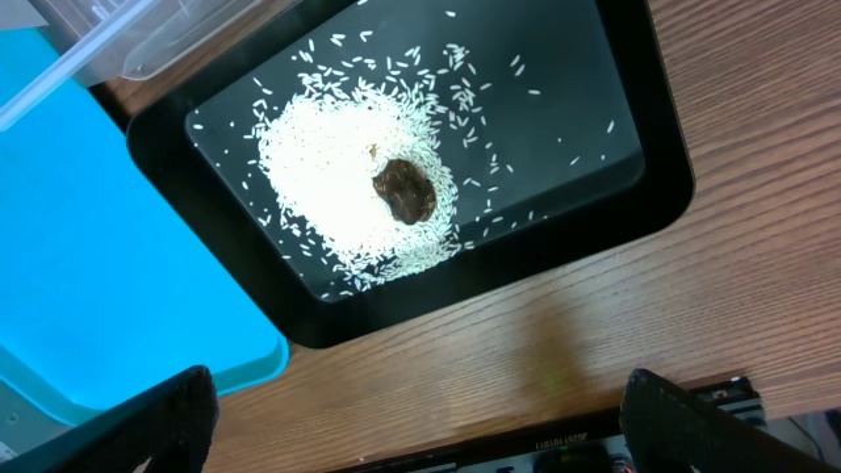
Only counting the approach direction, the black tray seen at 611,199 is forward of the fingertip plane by 17.6 centimetres.
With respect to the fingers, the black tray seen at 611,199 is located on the right.
